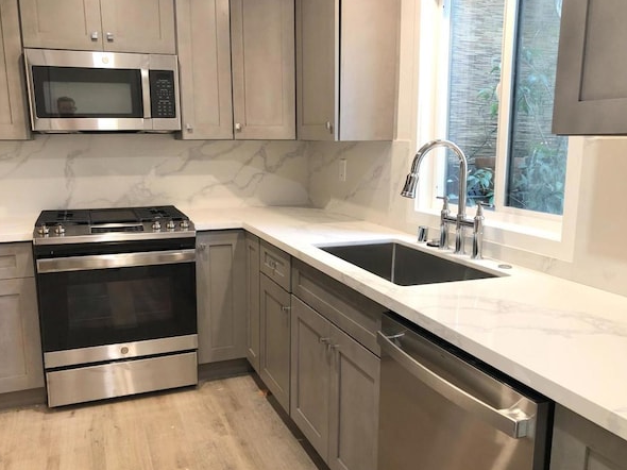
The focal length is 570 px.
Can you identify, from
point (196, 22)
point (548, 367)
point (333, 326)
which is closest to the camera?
point (548, 367)

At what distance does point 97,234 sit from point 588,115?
2.15m

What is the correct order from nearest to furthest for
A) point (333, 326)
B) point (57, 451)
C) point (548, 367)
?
point (548, 367) < point (333, 326) < point (57, 451)

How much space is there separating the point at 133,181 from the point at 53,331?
1.01m

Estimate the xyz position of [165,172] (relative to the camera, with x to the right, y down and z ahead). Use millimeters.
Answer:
(-876, -367, 3363)

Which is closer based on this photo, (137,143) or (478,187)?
(478,187)

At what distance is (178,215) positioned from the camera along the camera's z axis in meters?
3.02

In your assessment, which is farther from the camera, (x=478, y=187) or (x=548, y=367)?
(x=478, y=187)

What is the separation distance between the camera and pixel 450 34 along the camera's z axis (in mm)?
2484

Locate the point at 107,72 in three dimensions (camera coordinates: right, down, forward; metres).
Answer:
(-1.01, -0.80, 2.80)

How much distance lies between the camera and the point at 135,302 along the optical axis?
278cm

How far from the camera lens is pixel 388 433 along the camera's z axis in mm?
1661

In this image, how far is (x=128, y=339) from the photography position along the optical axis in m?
2.81

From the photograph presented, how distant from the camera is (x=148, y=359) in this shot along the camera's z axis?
286 centimetres

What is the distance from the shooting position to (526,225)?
208cm

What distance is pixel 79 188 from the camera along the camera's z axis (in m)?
3.20

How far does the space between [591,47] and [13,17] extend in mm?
2521

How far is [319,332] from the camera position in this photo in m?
2.14

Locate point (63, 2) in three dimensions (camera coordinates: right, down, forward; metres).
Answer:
(-1.19, -1.10, 2.71)

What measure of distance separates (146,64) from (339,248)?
1.39 m

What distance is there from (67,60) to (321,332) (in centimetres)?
179

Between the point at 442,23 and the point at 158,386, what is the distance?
7.26 feet
